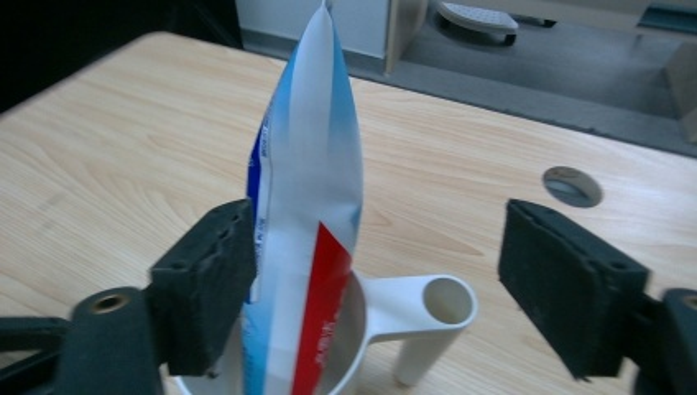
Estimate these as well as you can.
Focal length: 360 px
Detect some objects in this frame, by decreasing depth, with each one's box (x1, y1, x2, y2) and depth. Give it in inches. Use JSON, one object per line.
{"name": "white plastic cup holder", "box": [178, 272, 478, 395], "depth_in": 5.3}
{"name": "blue white snack bag", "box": [243, 2, 363, 395], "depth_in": 4.6}

